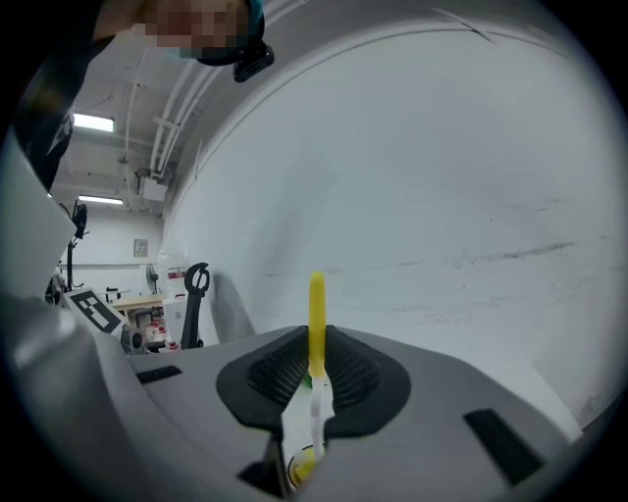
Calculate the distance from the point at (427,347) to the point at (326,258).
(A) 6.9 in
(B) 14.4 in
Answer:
(B)
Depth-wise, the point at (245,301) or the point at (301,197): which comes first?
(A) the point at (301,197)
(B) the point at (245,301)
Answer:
(A)
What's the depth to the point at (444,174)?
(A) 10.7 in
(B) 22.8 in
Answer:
(A)
